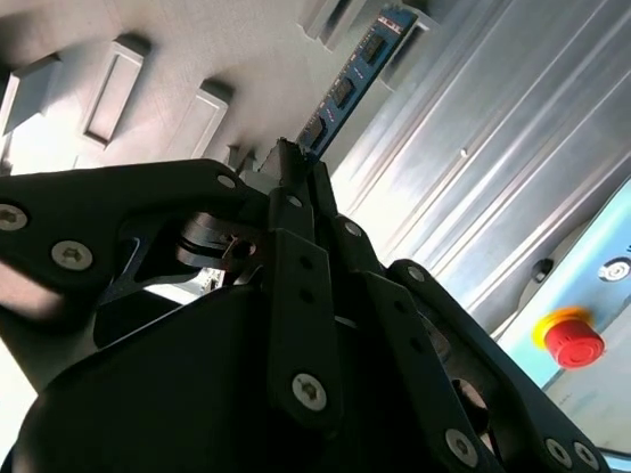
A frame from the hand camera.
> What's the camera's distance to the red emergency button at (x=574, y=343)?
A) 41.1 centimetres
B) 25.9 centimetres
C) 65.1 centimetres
B)
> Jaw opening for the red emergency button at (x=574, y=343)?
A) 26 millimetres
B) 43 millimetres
A)
